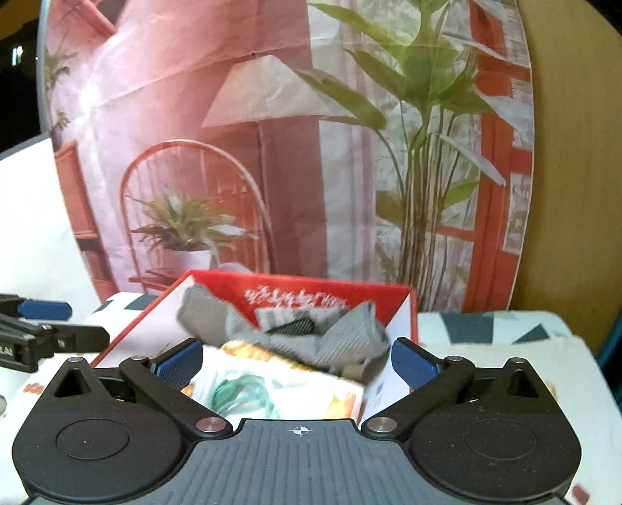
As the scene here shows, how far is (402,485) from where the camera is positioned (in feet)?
0.127

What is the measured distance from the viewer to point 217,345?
0.363m

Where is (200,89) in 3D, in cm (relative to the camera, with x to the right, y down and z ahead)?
(-19.1, -34.9, 46.6)

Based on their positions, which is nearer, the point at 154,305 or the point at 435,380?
the point at 435,380

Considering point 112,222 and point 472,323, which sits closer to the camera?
point 472,323

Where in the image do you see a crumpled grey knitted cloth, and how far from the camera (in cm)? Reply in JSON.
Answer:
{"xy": [350, 330], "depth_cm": 28.6}

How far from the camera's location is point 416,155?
1.444 ft

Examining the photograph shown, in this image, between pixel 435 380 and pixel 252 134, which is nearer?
pixel 435 380

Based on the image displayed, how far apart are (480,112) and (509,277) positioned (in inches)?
12.72

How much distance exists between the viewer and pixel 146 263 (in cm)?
72.0

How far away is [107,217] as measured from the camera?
68.8 cm

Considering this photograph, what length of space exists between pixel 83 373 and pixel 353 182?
0.491 metres

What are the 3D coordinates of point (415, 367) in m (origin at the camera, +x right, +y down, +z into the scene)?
(0.045, 0.038, 0.103)

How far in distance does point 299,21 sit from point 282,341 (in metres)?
0.506

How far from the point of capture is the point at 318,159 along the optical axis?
0.488 metres

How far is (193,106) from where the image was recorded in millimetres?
487

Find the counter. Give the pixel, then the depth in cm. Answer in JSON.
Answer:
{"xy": [486, 330], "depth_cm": 41.3}

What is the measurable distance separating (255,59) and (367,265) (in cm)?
44.1

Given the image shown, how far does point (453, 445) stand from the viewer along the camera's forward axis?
0.046 m
